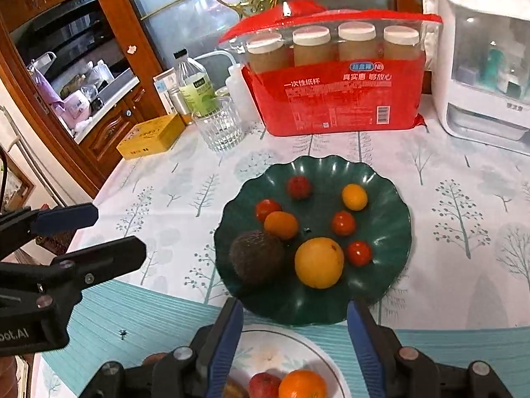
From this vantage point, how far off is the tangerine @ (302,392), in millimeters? 195
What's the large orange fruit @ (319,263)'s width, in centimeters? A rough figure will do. 5
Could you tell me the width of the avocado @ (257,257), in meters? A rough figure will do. 0.06
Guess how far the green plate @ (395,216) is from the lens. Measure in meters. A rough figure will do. 0.29
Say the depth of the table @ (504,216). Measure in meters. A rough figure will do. 0.28
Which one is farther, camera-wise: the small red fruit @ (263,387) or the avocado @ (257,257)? avocado
